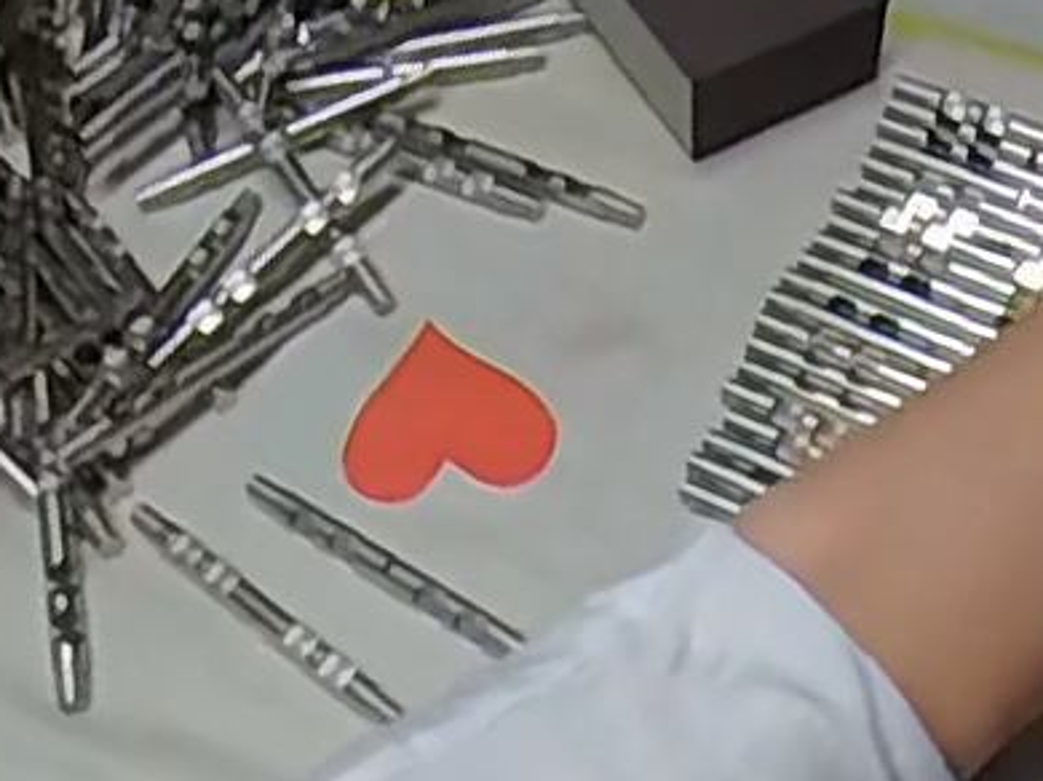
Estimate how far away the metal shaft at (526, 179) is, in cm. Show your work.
Edge pixels: (374, 130), (639, 228)
True size ≈ 5.9 cm
Size in pixels = √((639 - 374)² + (228 - 130)²) = 283 px
Focal length ≈ 1770 px
Depth = focal length × true size / size in pixels = 1770 × 5.9 / 283 = 36.9 cm
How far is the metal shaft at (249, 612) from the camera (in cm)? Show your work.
Edge pixels: (130, 508), (394, 721)
True size ≈ 6.1 cm
Size in pixels = √((394 - 130)² + (721 - 508)²) = 339 px
Depth = focal length × true size / size in pixels = 1770 × 6.1 / 339 = 31.8 cm
